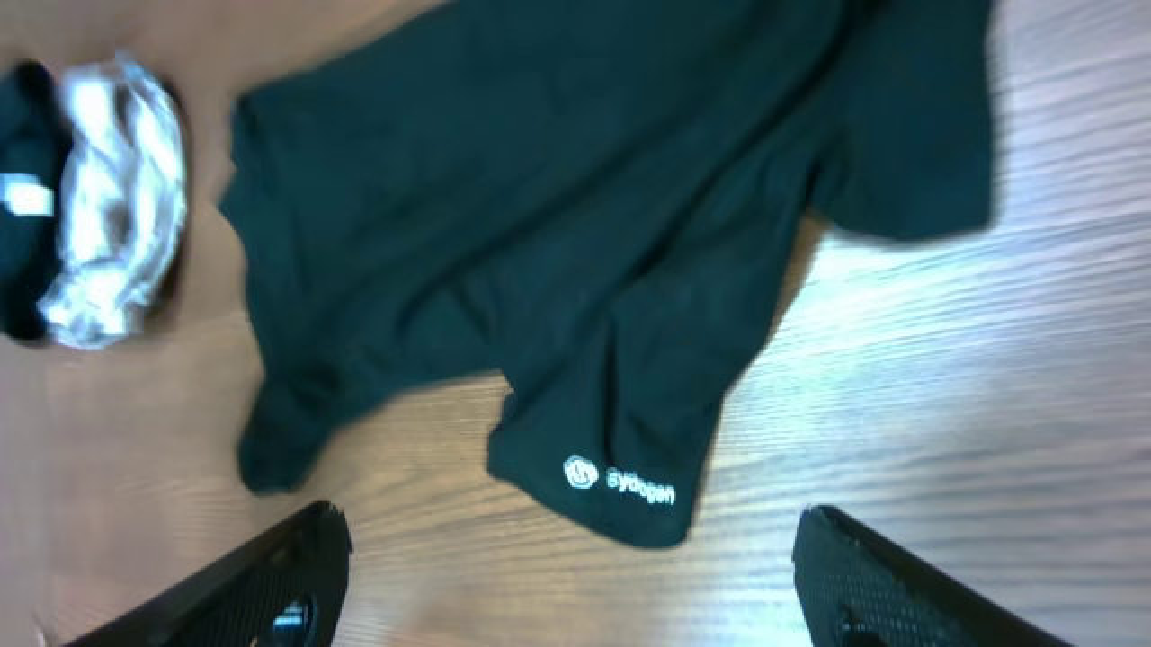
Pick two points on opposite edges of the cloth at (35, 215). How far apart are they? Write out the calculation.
Actual size ≈ 28.2 cm
Endpoints: (35, 63), (35, 340)
Apparent size = 340 - 63 = 277 px
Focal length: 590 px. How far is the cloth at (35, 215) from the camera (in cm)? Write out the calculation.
Distance = focal length × actual size / apparent size = 590 × 28.2 / 277 = 60.1 cm
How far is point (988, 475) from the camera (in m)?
0.264
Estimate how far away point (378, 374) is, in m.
0.453
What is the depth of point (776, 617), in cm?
31.0
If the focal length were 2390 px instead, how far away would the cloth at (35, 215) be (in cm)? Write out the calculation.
Distance = focal length × actual size / apparent size = 2390 × 28.2 / 277 = 243.3 cm
